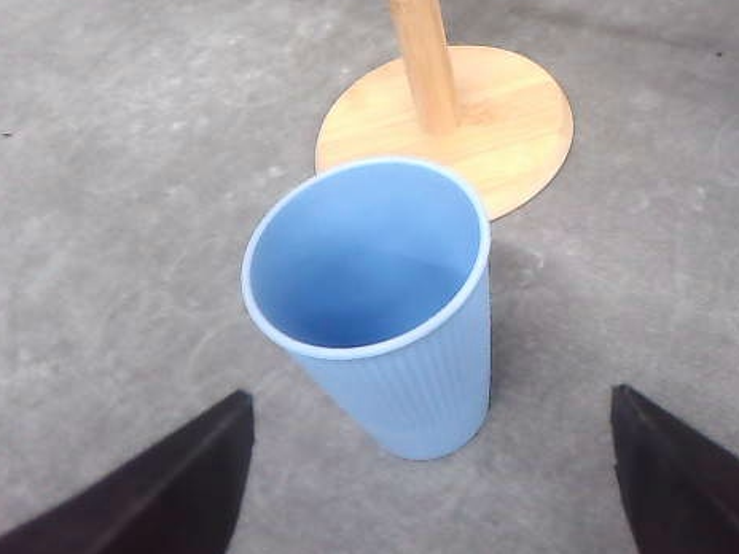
I'm checking: the spot at column 491, row 220 further than 200 mm from the camera?
Yes
Which sits closer to the camera, the spot at column 626, row 347 or the spot at column 738, row 67, in this frame?
The spot at column 626, row 347
Using depth, how far is the spot at column 569, row 484 from the spot at column 139, row 97?
399 mm
quick q: the spot at column 512, row 545 farther from cam than the spot at column 139, row 97?
No
